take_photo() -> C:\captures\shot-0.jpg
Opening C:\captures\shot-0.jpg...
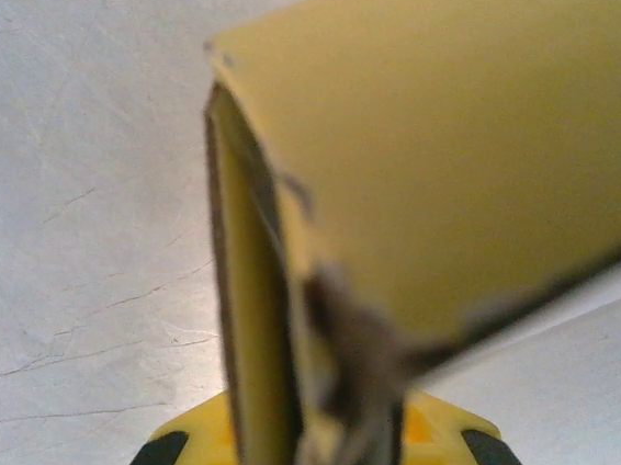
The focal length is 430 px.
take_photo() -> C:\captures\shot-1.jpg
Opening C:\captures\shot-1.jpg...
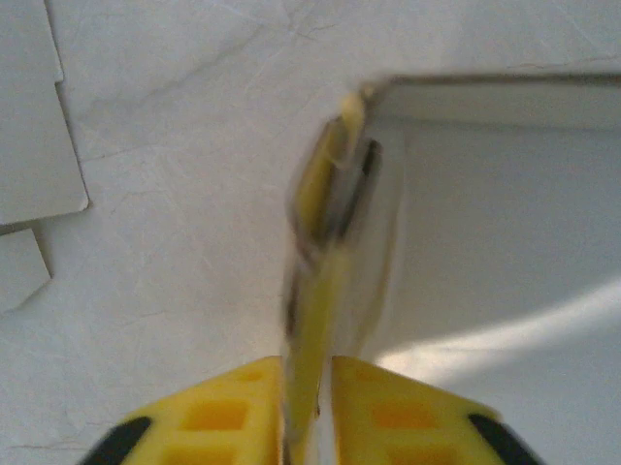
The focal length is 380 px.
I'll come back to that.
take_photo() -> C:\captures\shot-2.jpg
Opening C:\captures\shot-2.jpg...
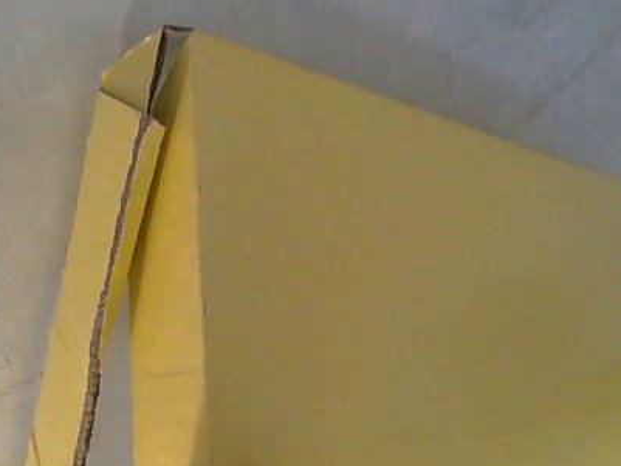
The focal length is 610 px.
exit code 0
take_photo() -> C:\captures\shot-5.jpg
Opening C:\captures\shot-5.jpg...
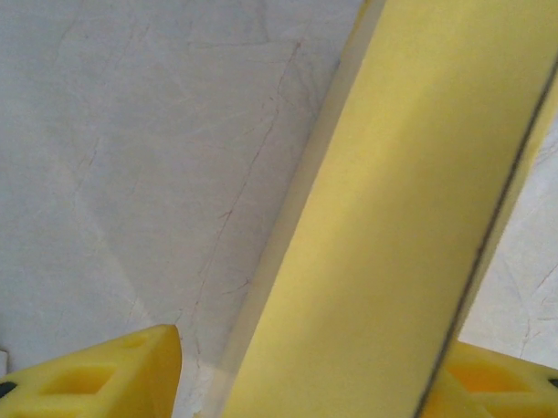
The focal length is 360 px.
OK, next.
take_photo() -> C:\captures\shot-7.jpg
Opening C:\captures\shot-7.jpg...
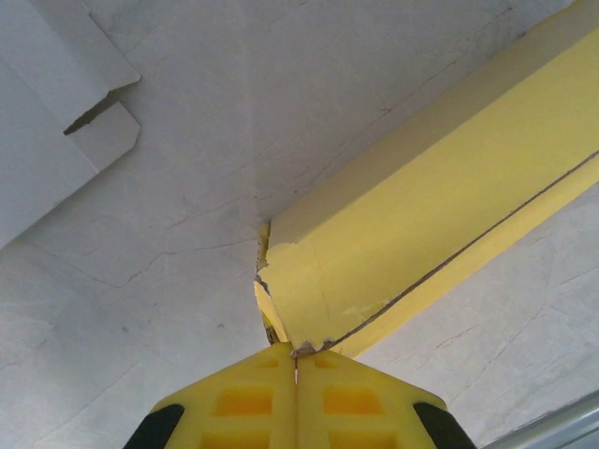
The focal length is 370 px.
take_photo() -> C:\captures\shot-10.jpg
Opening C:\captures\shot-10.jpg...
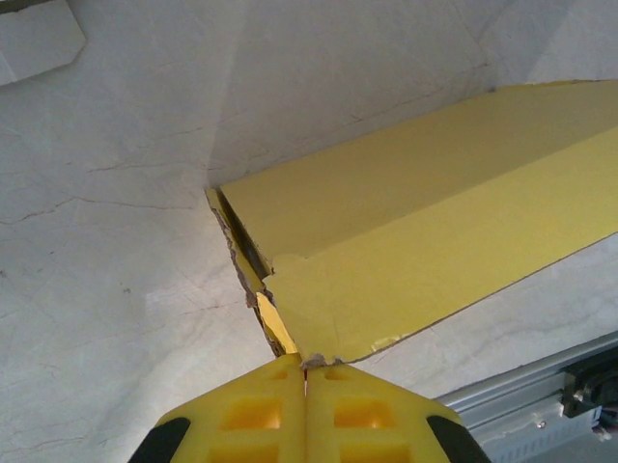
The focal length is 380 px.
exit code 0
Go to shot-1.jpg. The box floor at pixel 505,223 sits 13 cm from the camera.
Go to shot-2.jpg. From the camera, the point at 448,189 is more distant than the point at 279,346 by 4 cm.
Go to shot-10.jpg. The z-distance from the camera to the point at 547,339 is 37 cm.
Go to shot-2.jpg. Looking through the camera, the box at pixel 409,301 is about 13 cm away.
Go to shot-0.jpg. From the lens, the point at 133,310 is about 13 cm away.
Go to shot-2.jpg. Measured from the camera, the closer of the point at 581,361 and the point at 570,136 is the point at 581,361.
